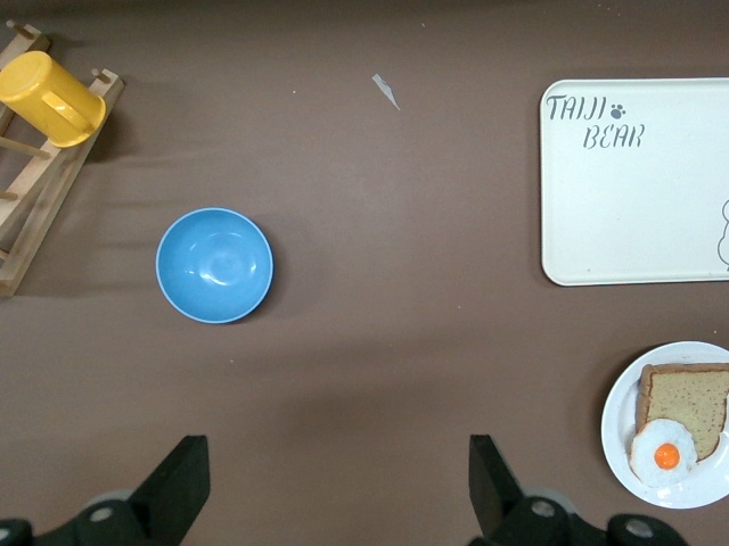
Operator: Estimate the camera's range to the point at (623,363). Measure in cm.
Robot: The point at (623,363) sits about 58.6 cm away.
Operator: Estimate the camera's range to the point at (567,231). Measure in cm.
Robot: The point at (567,231) sits about 57.3 cm away.
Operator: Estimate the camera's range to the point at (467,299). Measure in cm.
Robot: The point at (467,299) sits about 57.3 cm away.
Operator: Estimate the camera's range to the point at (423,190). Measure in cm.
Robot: The point at (423,190) sits about 56.4 cm away.
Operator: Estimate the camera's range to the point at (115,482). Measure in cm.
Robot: The point at (115,482) sits about 56.6 cm away.
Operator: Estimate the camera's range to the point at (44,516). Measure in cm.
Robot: The point at (44,516) sits about 56.4 cm away.
